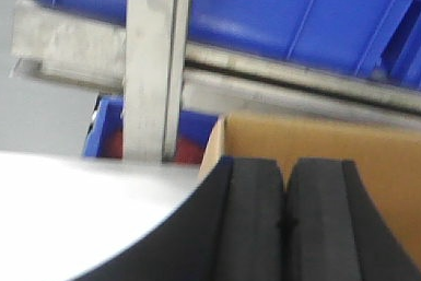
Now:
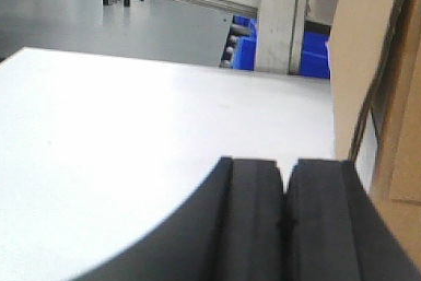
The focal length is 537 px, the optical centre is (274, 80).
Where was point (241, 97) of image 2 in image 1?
[98, 216]
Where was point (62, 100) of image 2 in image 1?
out of view
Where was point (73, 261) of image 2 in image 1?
out of view
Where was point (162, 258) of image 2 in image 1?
on the gripper
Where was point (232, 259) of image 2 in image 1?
on the gripper
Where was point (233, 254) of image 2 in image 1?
on the gripper
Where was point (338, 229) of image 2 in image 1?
on the gripper
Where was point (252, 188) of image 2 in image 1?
on the gripper
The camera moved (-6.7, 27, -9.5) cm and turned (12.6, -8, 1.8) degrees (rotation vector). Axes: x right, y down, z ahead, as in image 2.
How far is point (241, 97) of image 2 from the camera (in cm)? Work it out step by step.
Same point in image 1: (98, 216)
Lens distortion: small
With the camera's turn undone = (98, 216) rotated by (-12.6, 8, -1.8) degrees = (173, 349)
Shift in y = 349 − 97 = 252 px
Pixels from centre = 349 − 80 = 269 px
Depth = (focal length × move down − pixels from centre × move ahead) ÷ shift = (537 × 27 − 269 × (-9.5)) ÷ 252 = (14499 − (-2555.5)) ÷ 252 = 17054.5 ÷ 252 = 67.7 cm
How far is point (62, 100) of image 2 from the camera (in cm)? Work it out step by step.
Same point in image 1: out of view, so can't triangulate
Estimated depth ≈ 62.3 cm
